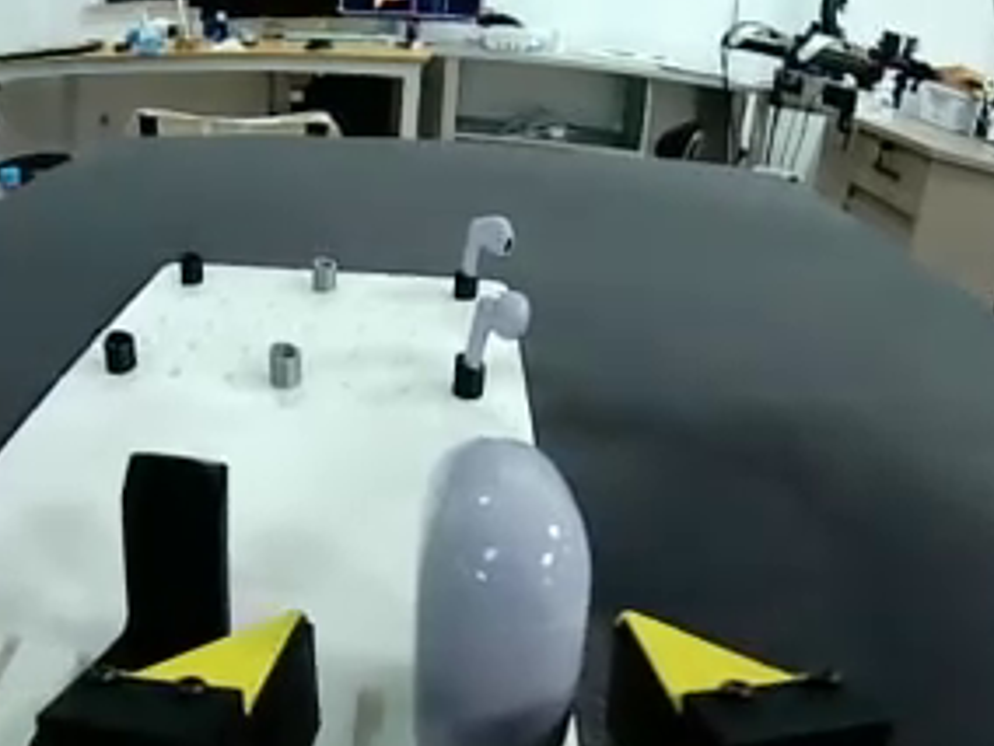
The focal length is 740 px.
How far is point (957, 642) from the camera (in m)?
0.152
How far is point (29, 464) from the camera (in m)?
0.185
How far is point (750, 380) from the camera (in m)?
0.279
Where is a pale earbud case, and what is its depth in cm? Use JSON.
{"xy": [502, 607], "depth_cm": 9.0}
